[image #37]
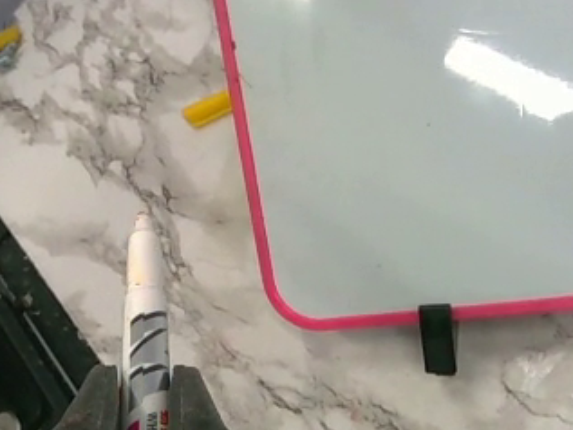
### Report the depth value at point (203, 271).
around 41.4 centimeters

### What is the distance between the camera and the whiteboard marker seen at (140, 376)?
around 12.8 centimeters

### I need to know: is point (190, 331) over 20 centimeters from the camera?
yes

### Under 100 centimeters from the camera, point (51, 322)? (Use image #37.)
yes

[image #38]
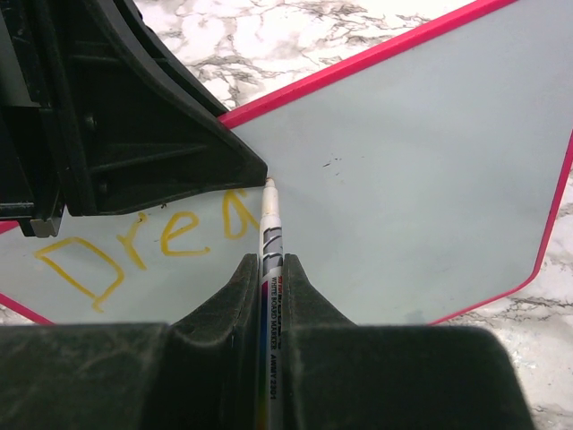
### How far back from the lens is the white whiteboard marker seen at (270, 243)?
around 14.6 centimeters

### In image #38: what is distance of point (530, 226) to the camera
around 26.8 centimeters

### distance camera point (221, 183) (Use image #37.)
around 43.7 centimeters

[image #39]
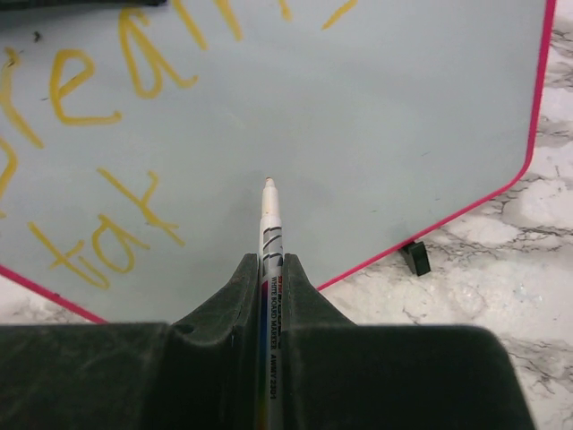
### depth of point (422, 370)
around 3.2 centimeters

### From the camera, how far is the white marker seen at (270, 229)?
around 15.1 centimeters

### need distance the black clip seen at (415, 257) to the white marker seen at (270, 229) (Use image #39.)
around 18.1 centimeters

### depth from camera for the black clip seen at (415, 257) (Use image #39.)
around 29.0 centimeters

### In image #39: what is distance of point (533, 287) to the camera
around 30.0 centimeters

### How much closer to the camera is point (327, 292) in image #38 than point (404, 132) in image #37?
4.9 centimeters

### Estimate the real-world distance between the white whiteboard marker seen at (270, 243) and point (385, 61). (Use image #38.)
around 9.5 centimeters

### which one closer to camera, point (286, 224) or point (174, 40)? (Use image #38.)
point (286, 224)

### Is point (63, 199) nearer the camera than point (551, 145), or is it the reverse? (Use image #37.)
point (551, 145)

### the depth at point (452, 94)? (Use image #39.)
around 21.7 centimeters

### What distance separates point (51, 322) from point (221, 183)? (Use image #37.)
around 15.1 centimeters

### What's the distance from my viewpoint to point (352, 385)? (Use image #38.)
around 3.2 centimeters

